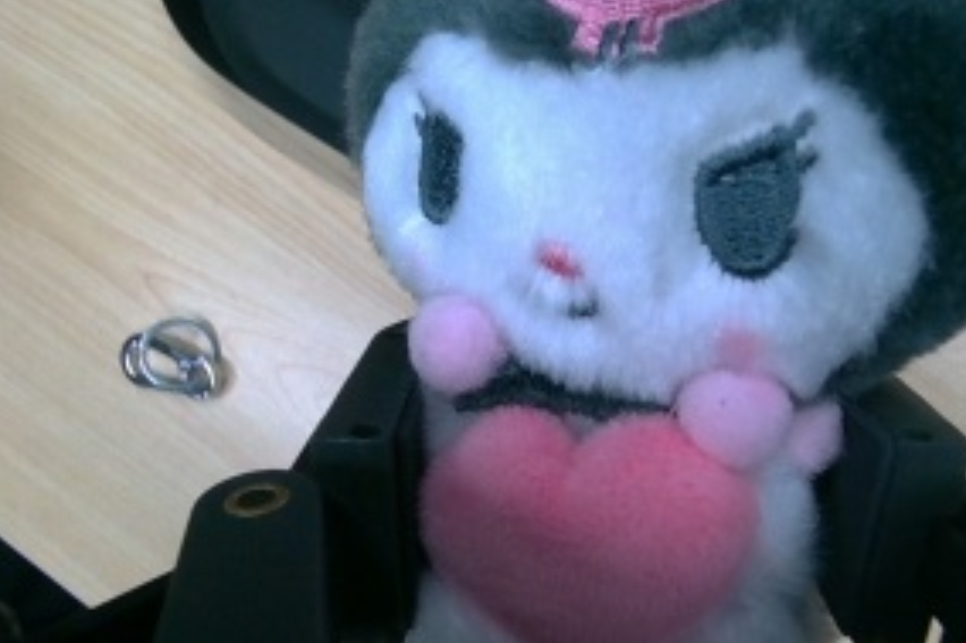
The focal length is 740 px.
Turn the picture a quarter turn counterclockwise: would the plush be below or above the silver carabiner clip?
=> above
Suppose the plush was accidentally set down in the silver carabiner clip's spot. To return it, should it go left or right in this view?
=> right
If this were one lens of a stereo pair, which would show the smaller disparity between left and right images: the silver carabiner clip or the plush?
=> the silver carabiner clip
